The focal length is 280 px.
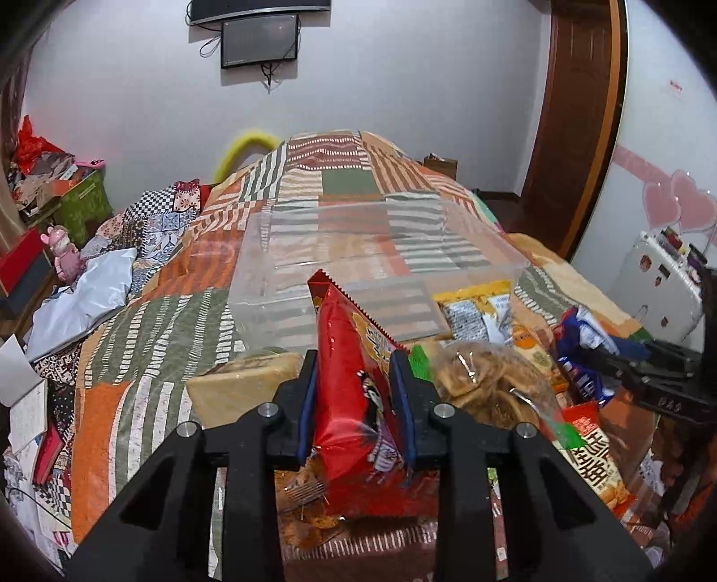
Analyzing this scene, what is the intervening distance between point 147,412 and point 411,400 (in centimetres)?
21.9

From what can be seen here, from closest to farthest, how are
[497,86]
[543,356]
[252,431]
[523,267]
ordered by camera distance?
[252,431]
[543,356]
[523,267]
[497,86]

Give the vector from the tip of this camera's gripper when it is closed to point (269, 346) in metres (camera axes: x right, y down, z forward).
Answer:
(-0.070, 0.010, 0.075)

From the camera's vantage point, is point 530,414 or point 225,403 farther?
point 225,403

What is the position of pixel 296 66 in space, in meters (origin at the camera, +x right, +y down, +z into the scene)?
(-0.335, -1.190, 1.083)

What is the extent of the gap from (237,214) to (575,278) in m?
0.59

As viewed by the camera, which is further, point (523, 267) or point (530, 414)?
point (523, 267)

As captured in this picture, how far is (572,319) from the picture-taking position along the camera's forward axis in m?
0.18

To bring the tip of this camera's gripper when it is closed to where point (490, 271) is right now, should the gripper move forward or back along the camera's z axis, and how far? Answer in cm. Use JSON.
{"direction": "forward", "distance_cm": 8.2}

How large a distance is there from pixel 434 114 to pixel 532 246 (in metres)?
1.51

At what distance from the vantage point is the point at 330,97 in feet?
4.16

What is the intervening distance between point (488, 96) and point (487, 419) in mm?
2148

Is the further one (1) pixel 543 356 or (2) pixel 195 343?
(2) pixel 195 343

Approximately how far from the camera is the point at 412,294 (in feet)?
0.68

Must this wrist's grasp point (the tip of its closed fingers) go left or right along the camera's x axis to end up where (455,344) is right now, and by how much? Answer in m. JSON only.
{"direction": "right", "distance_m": 0.055}

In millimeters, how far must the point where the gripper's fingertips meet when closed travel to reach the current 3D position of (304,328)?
85

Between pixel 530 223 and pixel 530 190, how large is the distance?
0.30 meters

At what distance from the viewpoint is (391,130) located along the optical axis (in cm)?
151.0

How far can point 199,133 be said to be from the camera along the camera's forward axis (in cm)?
115.1

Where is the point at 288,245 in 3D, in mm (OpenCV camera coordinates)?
(-102, -63, 387)

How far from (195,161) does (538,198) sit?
8.206 ft

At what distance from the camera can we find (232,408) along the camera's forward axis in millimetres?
137

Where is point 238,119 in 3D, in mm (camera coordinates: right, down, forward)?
(-660, -923, 1189)

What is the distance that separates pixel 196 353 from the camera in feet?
0.73

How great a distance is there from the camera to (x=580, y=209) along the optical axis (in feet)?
3.28

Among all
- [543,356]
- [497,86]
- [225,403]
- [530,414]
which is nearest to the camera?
[530,414]

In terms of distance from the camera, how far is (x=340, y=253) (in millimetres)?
369
